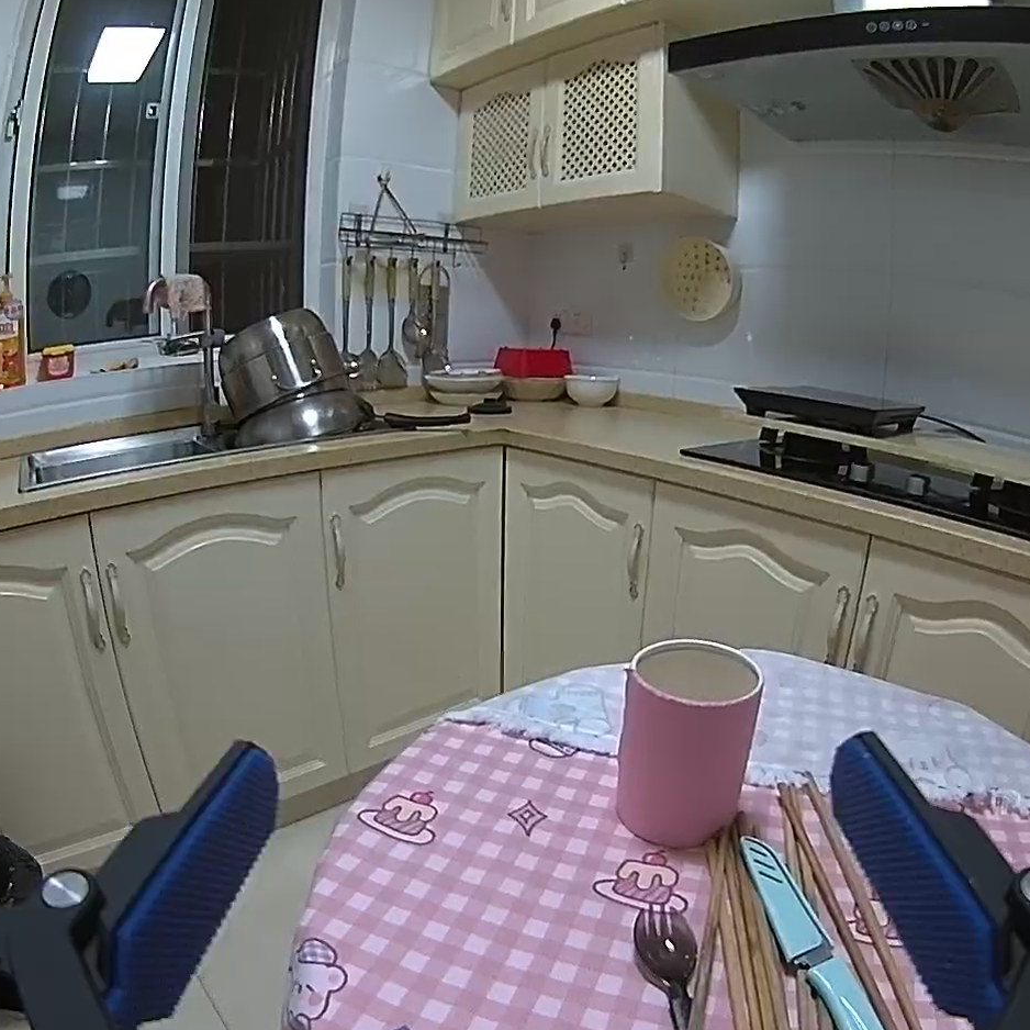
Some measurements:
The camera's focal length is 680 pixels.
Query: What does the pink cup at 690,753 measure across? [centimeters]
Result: I'd say 7.9 centimeters.
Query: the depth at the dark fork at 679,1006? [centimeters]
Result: It's roughly 27.3 centimeters from the lens.
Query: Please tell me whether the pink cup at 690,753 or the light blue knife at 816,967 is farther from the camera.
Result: The pink cup, it's more distant.
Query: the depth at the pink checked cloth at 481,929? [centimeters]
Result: Estimated at 32.5 centimeters.
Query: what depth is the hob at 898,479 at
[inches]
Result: It's about 40.7 inches away.
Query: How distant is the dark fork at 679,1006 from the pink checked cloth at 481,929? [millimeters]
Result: It comes to 114 millimeters.
